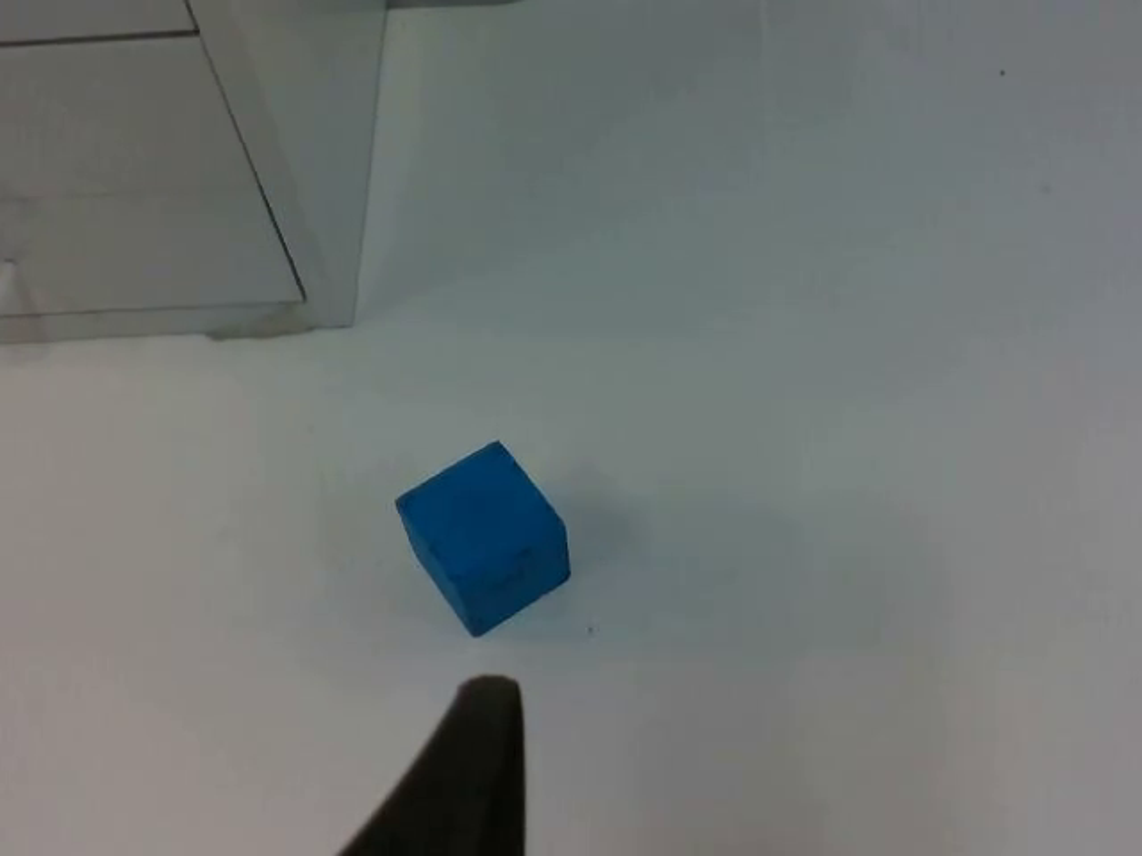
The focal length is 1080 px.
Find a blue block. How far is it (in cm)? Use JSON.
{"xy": [484, 537], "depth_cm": 41.6}
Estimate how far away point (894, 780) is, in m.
0.407
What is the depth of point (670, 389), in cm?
50.8
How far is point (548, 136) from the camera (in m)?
0.607
